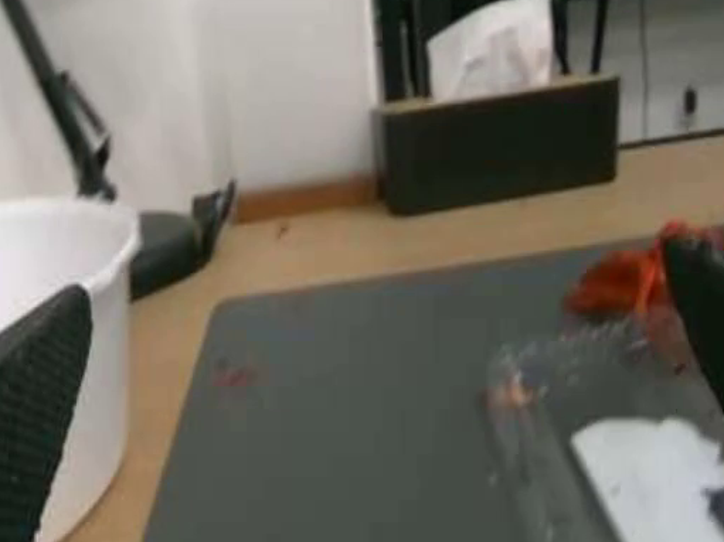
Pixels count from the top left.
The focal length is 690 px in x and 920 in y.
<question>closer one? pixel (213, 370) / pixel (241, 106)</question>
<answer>pixel (213, 370)</answer>
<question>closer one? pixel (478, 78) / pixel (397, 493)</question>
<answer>pixel (397, 493)</answer>
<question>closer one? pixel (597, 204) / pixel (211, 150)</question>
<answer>pixel (597, 204)</answer>
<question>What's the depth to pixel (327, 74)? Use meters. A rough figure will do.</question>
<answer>0.70 m</answer>
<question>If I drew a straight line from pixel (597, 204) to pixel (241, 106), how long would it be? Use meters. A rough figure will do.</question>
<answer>0.35 m</answer>
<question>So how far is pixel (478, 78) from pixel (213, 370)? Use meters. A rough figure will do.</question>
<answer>0.39 m</answer>
